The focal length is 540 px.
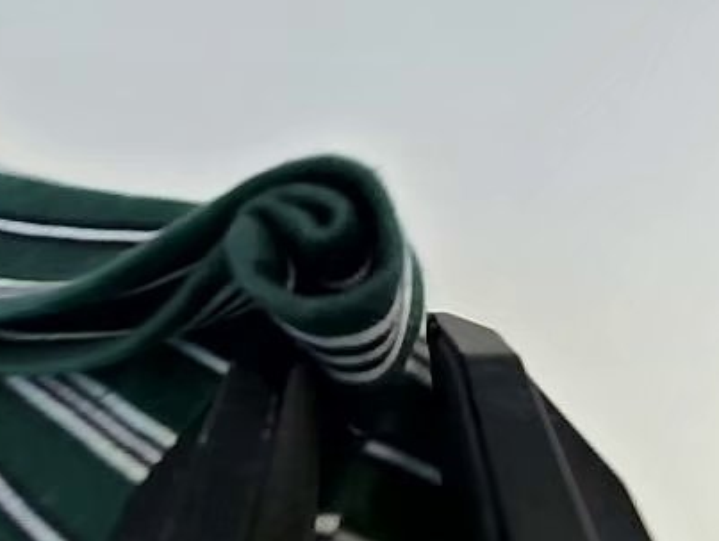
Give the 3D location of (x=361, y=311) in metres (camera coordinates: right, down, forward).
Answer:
(0.000, 0.006, 0.080)

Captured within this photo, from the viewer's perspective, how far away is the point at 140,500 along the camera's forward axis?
63 mm

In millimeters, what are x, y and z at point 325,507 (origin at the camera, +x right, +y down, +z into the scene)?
(-5, 38, 88)

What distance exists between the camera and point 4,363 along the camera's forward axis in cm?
11.8

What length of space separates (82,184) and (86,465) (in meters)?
0.078

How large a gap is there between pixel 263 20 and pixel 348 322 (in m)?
0.146

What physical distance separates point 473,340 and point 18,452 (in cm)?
9.4

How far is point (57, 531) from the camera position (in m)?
0.104

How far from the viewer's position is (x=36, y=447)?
0.367ft

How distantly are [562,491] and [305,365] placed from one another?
0.123 feet

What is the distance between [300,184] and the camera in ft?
0.304

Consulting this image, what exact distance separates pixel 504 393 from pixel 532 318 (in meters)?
0.039

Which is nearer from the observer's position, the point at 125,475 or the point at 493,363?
the point at 493,363

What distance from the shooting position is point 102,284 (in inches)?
4.38

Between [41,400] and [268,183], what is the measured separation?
66 millimetres

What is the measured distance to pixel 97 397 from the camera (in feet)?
0.364

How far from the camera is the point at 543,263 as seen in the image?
0.113 metres

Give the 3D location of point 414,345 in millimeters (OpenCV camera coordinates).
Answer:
(9, 12, 89)

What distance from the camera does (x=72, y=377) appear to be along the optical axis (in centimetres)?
11.4
